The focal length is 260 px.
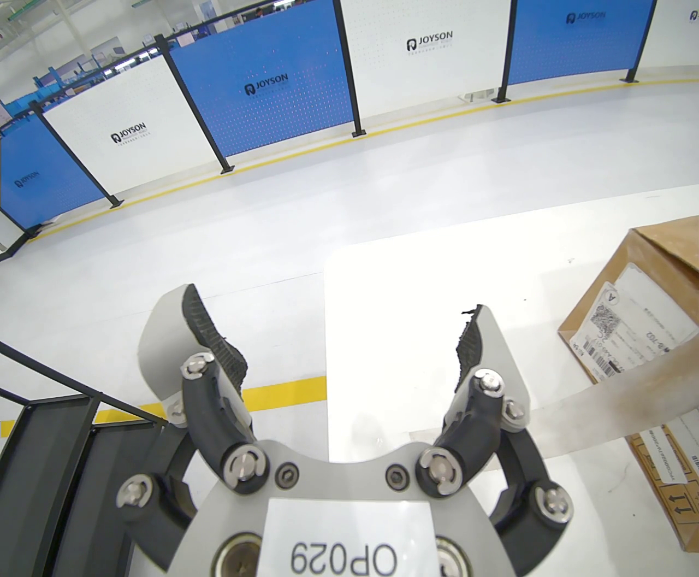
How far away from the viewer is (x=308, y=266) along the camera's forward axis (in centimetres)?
148.6

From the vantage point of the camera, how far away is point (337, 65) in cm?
217.8

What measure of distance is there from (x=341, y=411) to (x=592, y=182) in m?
2.06

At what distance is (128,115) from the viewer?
7.441 ft

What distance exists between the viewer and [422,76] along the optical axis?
226.8cm

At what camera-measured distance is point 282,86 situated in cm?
226.2

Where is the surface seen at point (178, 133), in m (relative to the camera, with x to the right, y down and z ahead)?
(-1.543, -1.551, 2.438)

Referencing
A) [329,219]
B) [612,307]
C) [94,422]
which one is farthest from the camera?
[329,219]

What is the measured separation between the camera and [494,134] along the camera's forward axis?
205.3 cm

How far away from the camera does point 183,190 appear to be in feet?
8.50

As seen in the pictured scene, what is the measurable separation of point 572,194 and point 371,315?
1742 mm

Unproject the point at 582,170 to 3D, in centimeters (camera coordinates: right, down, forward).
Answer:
(155.2, -78.3, 155.3)

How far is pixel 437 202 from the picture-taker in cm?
161.3

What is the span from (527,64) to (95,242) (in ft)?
14.13

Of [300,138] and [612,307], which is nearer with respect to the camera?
[612,307]

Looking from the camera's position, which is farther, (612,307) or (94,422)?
(94,422)

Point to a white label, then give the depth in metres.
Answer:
(616,322), 0.289 metres

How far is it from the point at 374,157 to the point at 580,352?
7.281ft
